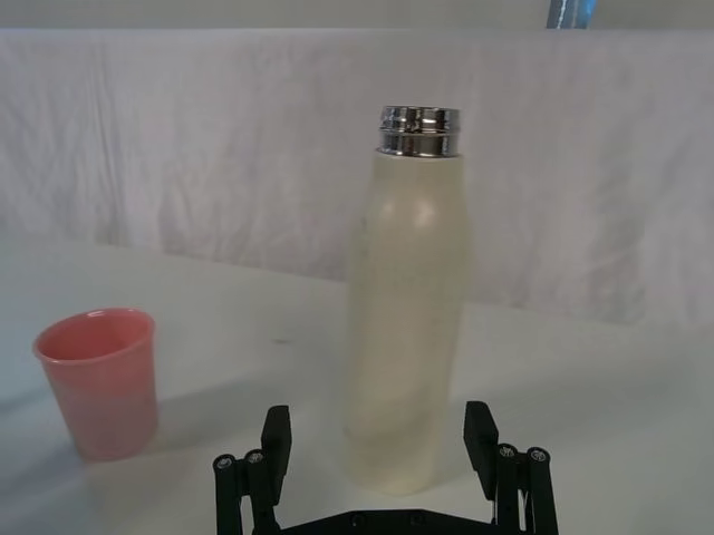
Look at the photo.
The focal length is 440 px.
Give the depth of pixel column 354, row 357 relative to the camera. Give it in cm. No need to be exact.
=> Approximately 24 centimeters
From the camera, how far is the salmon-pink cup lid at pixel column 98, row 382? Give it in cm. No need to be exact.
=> Approximately 26 centimeters
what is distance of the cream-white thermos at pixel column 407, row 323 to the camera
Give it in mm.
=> Approximately 224 millimeters
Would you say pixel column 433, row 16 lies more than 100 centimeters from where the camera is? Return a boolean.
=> False
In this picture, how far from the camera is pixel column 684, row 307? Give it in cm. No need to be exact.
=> Approximately 53 centimeters
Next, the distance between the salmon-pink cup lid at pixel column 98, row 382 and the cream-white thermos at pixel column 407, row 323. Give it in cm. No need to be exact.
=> Approximately 19 centimeters
